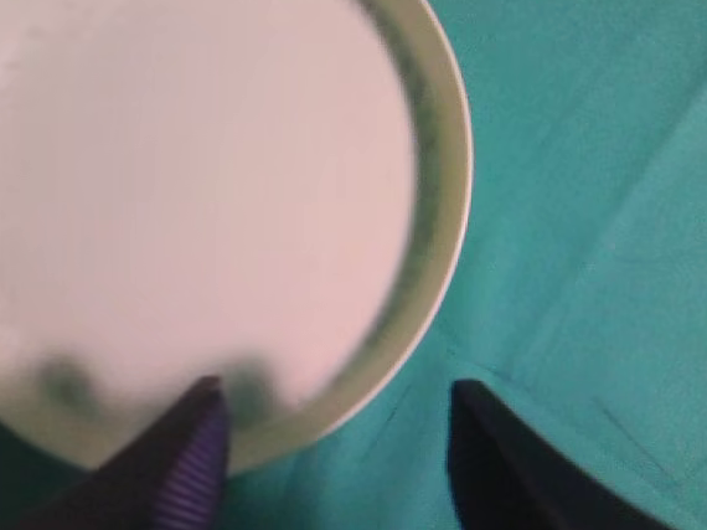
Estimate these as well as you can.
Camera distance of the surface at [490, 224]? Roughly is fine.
Close to 0.22 metres.
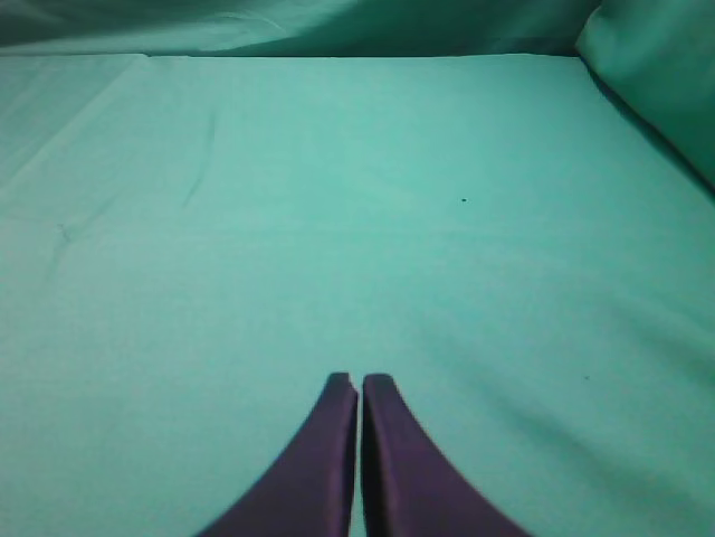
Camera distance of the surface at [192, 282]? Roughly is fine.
Close to 0.34 metres.
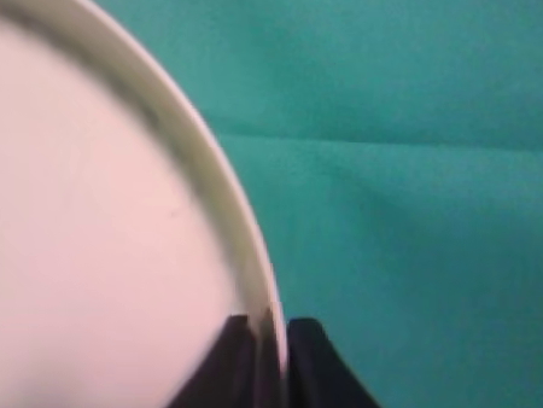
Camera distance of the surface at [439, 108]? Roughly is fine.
Close to 0.19 metres.
